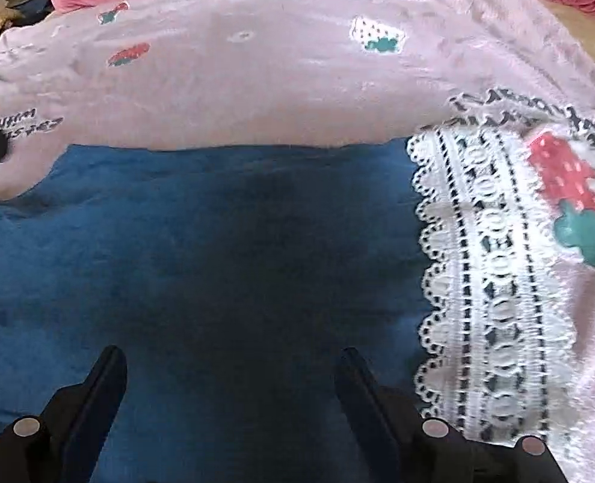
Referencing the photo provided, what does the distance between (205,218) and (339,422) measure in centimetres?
11.6

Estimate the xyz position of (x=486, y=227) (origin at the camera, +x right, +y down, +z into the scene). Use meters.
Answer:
(0.083, -0.007, 0.145)

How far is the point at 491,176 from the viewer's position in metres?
0.155

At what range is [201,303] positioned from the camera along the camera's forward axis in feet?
0.507

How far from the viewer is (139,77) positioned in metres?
0.336

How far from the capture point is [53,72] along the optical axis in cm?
39.3

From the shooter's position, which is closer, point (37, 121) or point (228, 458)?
point (228, 458)

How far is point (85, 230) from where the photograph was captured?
183 mm

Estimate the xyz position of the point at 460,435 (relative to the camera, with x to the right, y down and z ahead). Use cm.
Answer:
(4.0, 4.4, 7.2)

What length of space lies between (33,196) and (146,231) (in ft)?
0.363

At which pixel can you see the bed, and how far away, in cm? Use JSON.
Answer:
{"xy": [294, 64], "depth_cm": 31.2}

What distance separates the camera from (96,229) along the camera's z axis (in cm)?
18.3

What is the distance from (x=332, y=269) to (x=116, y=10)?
65.7cm

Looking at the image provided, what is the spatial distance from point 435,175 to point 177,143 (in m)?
0.181

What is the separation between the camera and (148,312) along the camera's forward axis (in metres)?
0.153

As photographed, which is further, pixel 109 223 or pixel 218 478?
pixel 109 223

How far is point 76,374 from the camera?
0.447 ft

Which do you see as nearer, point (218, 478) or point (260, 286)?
point (218, 478)
